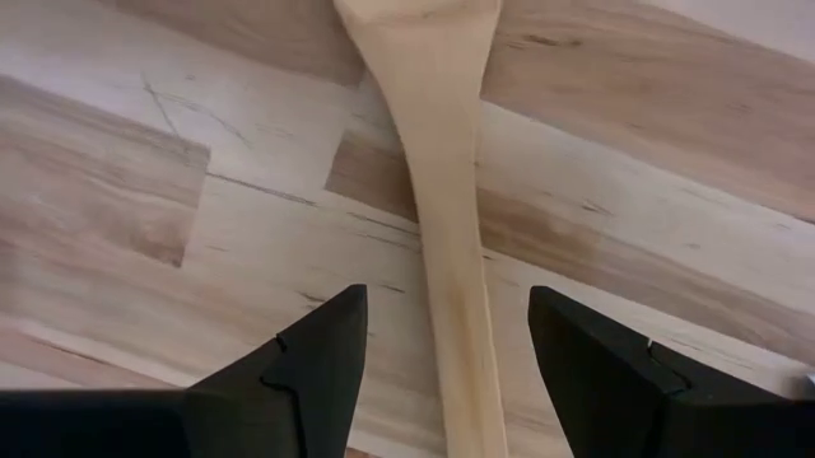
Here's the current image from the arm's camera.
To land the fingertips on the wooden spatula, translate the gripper 0.006 metres to the left, 0.068 metres up and 0.041 metres forward.
